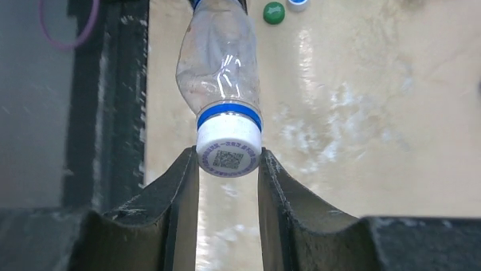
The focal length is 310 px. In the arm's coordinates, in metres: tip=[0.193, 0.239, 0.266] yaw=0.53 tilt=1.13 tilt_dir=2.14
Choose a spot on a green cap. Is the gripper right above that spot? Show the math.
Green cap: pixel (275, 9)
Where the gripper would land: (229, 156)
Error right in the image ≈ 0.041 m
Error up in the image ≈ 0.229 m
Image right, in the arm's axes = (cos(yaw), sin(yaw)) = (cos(0.53), sin(0.53)) = (0.863, 0.506)
Image up, in the arm's axes = (-sin(yaw), cos(yaw)) = (-0.506, 0.863)
Move = error right * image right + error up * image up = 0.041 * (0.863, 0.506) + 0.229 * (-0.506, 0.863) = (-0.080, 0.218) m
Goal = tip + move = (0.193, 0.239) + (-0.080, 0.218) = (0.113, 0.457) m
Distance to move = sqrt((-0.080)^2 + 0.218^2) = 0.232 m
Lined up (within 0.02 m)? 0.232 >= 0.02, so no
